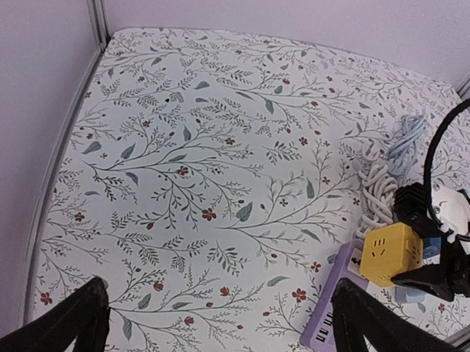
Operator: From the camera's view, which way should the purple power strip not be slid if it is meant to get closer to the yellow plug cube at (393,249) sideways: left or right?
Robot: left
Operator: If the two objects switched spots, which would shift left in the camera's view, the purple power strip or the yellow plug cube at (393,249)?
Robot: the yellow plug cube
